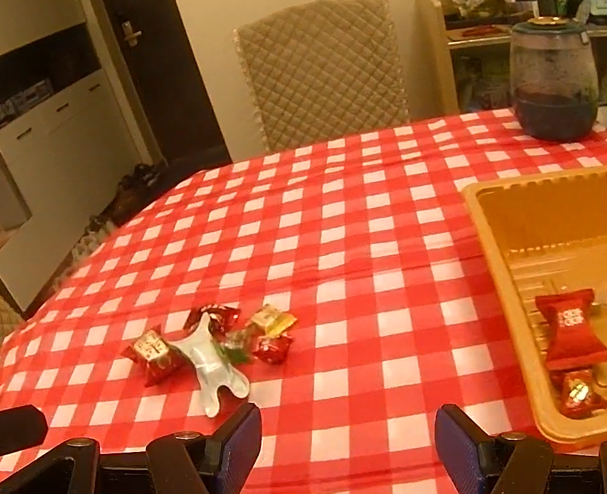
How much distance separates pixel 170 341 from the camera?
1.395 ft

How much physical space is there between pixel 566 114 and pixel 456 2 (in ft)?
2.535

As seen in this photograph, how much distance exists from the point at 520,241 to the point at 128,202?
2.766 m

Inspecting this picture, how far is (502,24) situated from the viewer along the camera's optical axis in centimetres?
111.1

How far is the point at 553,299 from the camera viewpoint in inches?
13.05

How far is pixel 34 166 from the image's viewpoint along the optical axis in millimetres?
2260

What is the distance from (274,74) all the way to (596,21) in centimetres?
89.0

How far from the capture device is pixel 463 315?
38.1 centimetres

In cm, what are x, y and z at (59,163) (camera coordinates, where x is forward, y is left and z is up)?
(245.9, 137.7, 49.6)

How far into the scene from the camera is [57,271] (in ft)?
7.750

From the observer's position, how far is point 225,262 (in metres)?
0.560

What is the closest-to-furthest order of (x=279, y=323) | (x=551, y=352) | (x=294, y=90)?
(x=551, y=352) → (x=279, y=323) → (x=294, y=90)

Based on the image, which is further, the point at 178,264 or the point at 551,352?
the point at 178,264

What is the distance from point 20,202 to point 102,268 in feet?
6.174

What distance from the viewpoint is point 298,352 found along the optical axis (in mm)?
402

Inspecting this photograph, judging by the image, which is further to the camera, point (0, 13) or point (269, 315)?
point (0, 13)

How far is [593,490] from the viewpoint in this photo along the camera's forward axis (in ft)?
0.235

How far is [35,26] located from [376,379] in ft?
9.625

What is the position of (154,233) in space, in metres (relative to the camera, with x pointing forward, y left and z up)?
(0.693, 0.220, 0.022)

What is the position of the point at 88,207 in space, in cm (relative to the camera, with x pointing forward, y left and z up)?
(269.3, 128.6, 25.9)

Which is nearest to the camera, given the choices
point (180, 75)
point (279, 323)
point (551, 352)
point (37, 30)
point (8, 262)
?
point (551, 352)

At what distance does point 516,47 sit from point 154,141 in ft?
10.336

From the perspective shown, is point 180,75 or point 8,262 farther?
point 180,75
